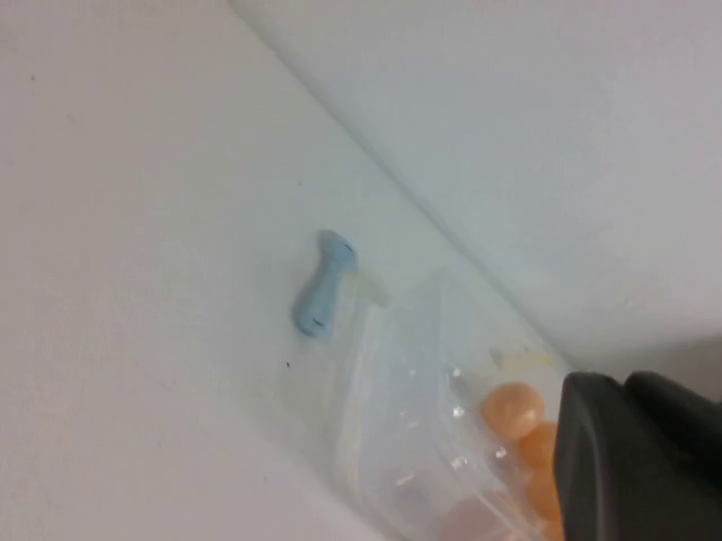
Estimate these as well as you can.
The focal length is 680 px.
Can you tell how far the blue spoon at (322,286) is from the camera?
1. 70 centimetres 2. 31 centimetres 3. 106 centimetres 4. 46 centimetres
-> 4. 46 centimetres
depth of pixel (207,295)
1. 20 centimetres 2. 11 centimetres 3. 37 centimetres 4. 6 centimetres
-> 3. 37 centimetres
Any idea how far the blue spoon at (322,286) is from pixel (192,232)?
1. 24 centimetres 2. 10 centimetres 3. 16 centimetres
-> 2. 10 centimetres
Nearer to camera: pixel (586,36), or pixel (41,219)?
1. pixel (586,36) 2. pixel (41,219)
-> 2. pixel (41,219)
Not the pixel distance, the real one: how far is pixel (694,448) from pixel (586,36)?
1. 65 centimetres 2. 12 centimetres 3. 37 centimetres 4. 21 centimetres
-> 1. 65 centimetres
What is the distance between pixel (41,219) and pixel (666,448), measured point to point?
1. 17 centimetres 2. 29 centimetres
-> 2. 29 centimetres
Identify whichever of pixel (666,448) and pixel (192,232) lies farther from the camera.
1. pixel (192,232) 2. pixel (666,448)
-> 1. pixel (192,232)
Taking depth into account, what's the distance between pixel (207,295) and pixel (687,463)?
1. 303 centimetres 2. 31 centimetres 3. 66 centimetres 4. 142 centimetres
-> 2. 31 centimetres
